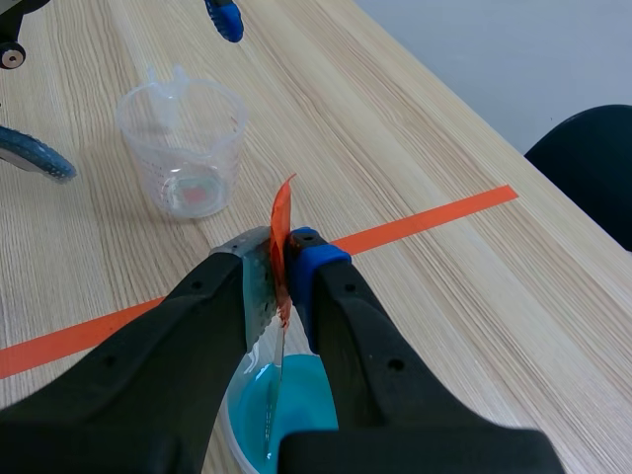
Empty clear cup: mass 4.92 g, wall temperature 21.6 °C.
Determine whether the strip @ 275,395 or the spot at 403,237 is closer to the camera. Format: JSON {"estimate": "strip @ 275,395"}
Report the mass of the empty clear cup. 4.92 g
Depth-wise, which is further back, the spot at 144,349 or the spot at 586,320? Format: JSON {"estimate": "spot at 586,320"}
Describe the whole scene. A black gripper with blue on its fingertips pinches a thin orange-topped item above a container with a bright turquoise inside. An empty clear cup stands beyond it on a light wood-grain table, which has an orange-red stripe running across it. Parts of another mechanical device show at the top left, and a dark rounded object is at the right edge.
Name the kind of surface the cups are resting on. A light wood-grain tabletop
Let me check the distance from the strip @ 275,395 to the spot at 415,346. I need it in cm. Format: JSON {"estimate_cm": 11.6}
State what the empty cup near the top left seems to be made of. It seems to be made of clear plastic.
